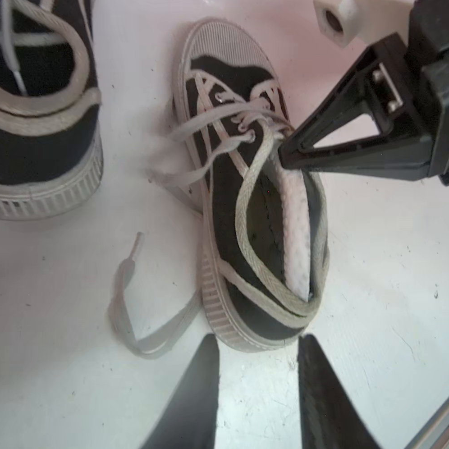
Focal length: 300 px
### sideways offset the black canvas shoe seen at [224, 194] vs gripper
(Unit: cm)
1.8 cm to the left.

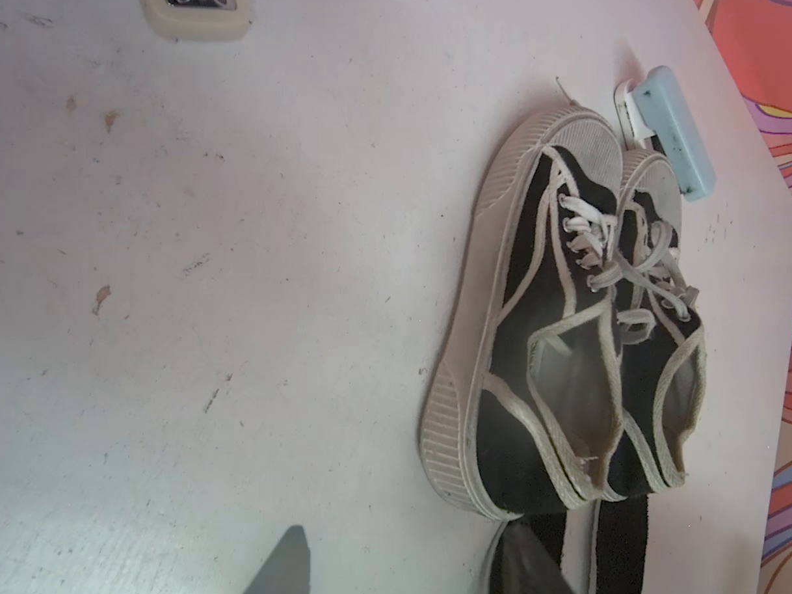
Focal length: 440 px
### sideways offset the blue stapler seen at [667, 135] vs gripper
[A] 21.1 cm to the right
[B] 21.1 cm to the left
[A] 21.1 cm to the right

